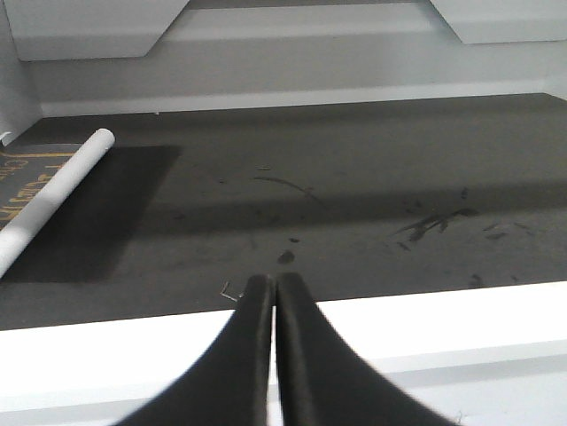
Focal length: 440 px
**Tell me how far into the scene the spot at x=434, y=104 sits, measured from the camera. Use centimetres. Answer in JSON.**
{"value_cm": 101.6}

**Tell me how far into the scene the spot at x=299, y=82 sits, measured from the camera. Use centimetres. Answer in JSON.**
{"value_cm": 101.7}

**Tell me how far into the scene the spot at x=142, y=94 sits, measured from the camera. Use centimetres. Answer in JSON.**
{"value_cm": 99.4}

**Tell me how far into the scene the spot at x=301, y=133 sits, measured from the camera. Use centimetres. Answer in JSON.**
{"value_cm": 85.5}

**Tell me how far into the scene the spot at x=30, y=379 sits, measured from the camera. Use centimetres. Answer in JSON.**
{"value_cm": 32.4}

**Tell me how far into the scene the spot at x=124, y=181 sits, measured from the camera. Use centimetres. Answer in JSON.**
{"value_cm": 66.8}

